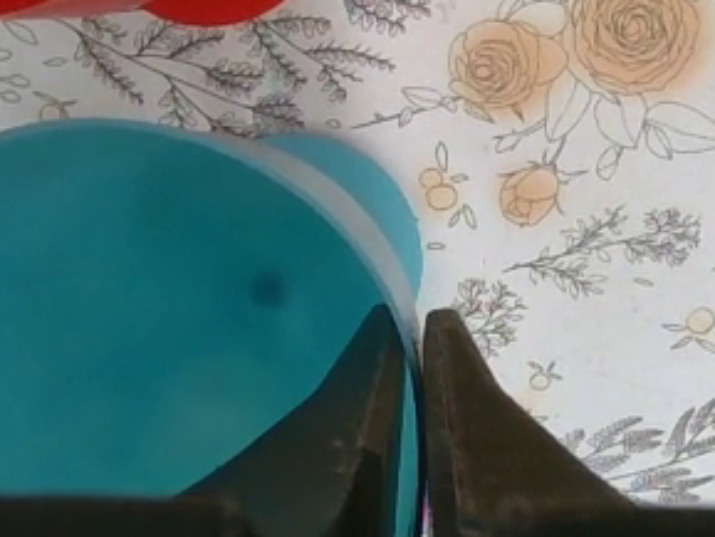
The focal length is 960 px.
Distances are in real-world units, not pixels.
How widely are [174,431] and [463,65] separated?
0.14 meters

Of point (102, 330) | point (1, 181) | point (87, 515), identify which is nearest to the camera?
point (87, 515)

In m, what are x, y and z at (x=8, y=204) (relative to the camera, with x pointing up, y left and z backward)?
(0.010, 0.053, -0.150)

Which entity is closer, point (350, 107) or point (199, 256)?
point (199, 256)

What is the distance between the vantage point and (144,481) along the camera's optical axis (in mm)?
183

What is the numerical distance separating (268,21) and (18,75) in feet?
0.25

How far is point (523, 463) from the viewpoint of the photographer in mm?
88

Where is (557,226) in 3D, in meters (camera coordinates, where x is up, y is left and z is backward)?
(0.013, -0.060, -0.285)

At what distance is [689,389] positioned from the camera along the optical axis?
0.957 feet

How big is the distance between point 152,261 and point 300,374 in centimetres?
3.8

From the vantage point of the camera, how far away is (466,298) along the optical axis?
0.29 meters

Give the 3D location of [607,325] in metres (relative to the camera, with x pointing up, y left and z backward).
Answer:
(-0.017, -0.076, -0.290)

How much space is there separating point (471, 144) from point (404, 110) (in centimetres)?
2.2

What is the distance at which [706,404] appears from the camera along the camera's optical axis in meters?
0.29

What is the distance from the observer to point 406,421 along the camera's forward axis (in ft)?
0.42

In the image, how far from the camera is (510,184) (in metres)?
0.28

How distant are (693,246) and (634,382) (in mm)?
46

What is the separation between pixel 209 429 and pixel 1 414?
0.04 m

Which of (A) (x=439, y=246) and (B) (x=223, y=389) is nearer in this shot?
(B) (x=223, y=389)

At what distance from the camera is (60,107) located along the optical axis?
0.29 m

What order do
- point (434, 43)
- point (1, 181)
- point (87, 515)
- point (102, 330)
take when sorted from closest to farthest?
1. point (87, 515)
2. point (1, 181)
3. point (102, 330)
4. point (434, 43)

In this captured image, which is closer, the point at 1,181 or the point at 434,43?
the point at 1,181

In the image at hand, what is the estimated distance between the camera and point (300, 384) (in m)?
0.19
